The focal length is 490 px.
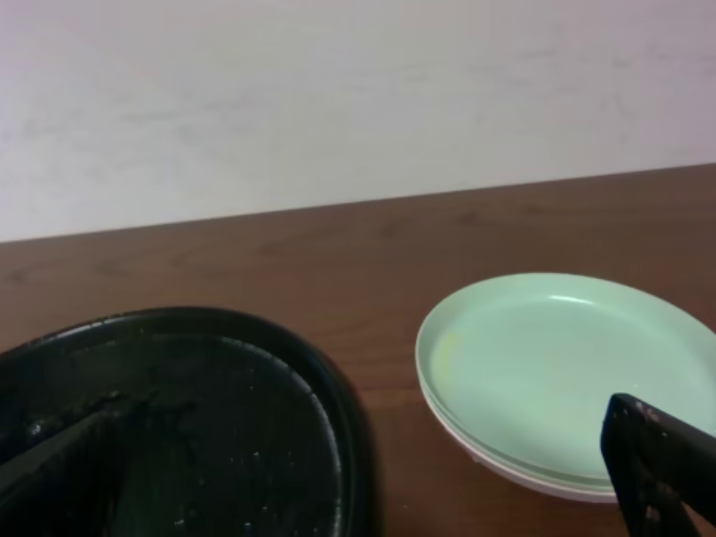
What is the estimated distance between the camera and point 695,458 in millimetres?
71

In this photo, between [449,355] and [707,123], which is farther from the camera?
[707,123]

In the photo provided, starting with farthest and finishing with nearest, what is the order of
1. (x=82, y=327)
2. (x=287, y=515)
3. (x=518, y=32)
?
(x=518, y=32), (x=82, y=327), (x=287, y=515)

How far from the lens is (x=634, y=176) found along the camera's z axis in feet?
1.892

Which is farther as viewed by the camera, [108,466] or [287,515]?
[287,515]

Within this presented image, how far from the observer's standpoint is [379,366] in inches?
14.04

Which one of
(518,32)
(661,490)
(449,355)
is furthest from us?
(518,32)

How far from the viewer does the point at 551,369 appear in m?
0.327

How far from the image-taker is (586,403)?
30.0 cm

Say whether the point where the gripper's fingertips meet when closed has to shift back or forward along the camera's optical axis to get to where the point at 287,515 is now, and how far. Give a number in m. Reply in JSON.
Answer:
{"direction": "forward", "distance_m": 0.166}

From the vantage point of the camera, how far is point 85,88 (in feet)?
1.774

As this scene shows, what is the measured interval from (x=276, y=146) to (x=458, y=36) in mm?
235

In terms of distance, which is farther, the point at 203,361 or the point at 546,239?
the point at 546,239

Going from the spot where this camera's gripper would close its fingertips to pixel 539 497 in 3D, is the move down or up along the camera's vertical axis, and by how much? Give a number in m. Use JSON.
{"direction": "down", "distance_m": 0.086}

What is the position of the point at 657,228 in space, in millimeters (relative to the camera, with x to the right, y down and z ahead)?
(288, -38, 469)

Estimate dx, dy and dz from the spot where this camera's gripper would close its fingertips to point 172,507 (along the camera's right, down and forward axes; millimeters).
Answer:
(-104, 102, 178)

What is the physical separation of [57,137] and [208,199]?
0.189 meters

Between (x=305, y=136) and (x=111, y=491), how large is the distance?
20.29 inches

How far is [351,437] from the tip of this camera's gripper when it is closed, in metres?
0.208

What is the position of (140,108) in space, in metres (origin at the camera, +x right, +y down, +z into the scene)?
(-0.251, -0.186, 0.552)

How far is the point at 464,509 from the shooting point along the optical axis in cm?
25.5

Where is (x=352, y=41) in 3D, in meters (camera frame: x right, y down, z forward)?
(-0.006, -0.243, 0.514)

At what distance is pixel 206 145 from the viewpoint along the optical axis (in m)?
0.573

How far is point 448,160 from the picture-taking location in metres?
0.580

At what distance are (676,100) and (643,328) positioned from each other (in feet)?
1.139

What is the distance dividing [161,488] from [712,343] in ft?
1.133

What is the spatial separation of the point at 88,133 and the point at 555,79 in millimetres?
541
